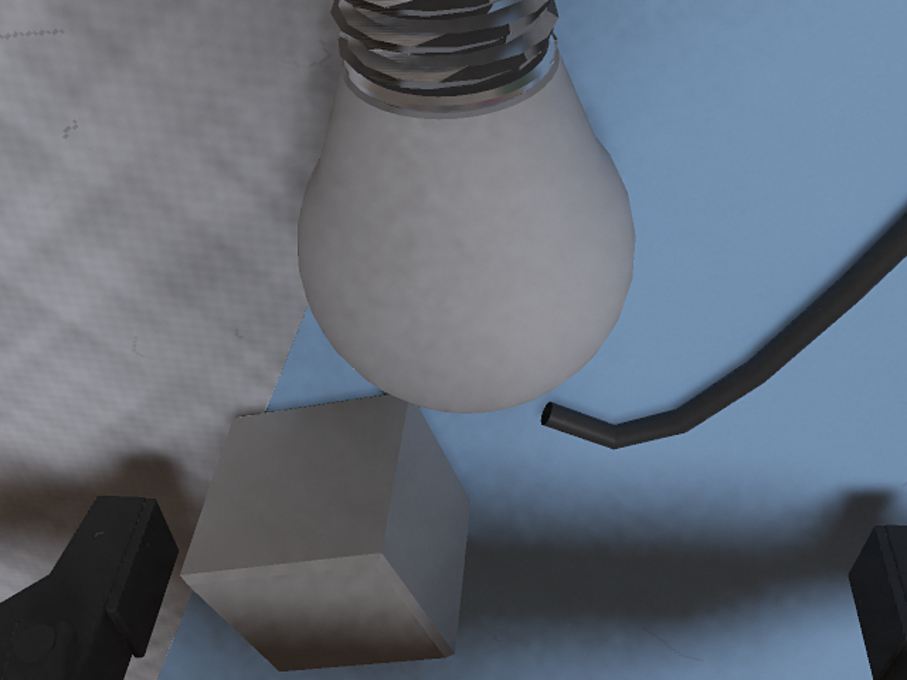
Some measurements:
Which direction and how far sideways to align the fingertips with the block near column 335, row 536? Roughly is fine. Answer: 2 cm left
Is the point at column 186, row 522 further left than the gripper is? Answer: yes
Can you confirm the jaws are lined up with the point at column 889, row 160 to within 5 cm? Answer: no
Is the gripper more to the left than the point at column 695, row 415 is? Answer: yes
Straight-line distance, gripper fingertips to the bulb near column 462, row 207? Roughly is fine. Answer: about 7 cm
